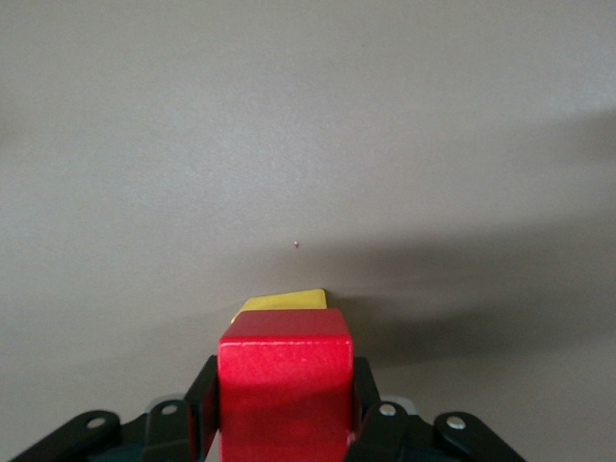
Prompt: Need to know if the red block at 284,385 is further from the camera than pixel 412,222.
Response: no

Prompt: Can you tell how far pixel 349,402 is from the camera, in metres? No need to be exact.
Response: That's 0.14 metres.

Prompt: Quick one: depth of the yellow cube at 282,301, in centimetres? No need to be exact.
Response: I'd say 22 centimetres.

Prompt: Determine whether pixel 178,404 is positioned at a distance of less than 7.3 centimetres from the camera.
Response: no

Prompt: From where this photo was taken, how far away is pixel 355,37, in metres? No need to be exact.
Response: The camera is 0.22 metres from pixel 355,37.

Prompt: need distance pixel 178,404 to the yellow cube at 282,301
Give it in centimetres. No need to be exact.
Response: Looks like 11 centimetres.

